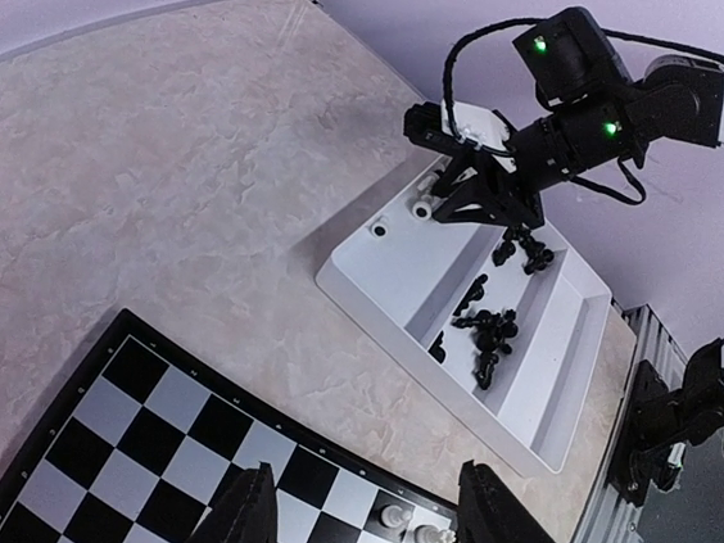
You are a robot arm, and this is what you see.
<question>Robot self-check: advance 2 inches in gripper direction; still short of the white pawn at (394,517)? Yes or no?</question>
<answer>Yes</answer>
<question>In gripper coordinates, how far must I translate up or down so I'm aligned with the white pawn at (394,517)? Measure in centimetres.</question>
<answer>Down by 18.3 centimetres</answer>
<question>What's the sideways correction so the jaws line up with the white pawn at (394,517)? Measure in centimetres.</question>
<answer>Right by 2.2 centimetres</answer>
